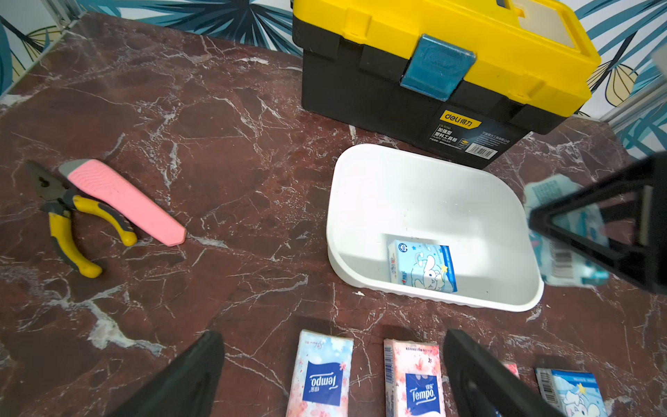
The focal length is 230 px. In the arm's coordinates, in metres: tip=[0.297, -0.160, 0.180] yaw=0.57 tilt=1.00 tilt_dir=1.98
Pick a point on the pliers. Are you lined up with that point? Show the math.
Pliers: pixel (63, 200)
Going straight down, the gripper lands at: (297, 344)
Error right in the picture ≈ -0.252 m
Error up in the picture ≈ 0.125 m
Picture right, in the arm's axes = (cos(yaw), sin(yaw)) = (cos(0.57), sin(0.57)) = (0.842, 0.540)
Picture up, in the arm's axes = (-sin(yaw), cos(yaw)) = (-0.540, 0.842)
Move = error right * picture right + error up * picture up = -0.252 * (0.842, 0.540) + 0.125 * (-0.540, 0.842) = (-0.280, -0.031) m
Target = tip + move = (0.297, -0.160) + (-0.280, -0.031) = (0.017, -0.191) m
Length of the move = sqrt((-0.280)^2 + (-0.031)^2) = 0.282 m
Lined up (within 0.02 m)? 0.282 >= 0.02, so no
